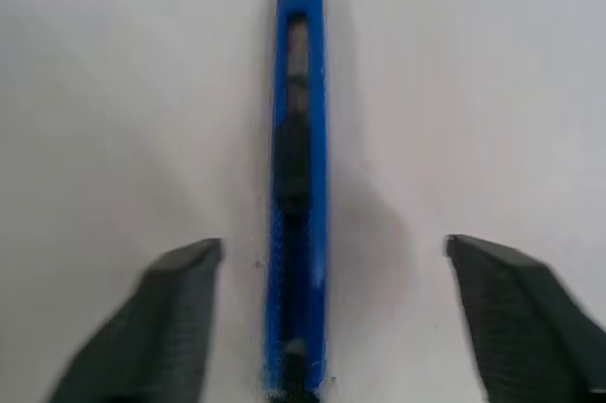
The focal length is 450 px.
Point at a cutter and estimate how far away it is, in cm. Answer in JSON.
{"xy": [297, 194], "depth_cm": 10.6}
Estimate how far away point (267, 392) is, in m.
0.105
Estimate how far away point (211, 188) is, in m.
0.124
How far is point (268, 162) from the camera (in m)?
0.126
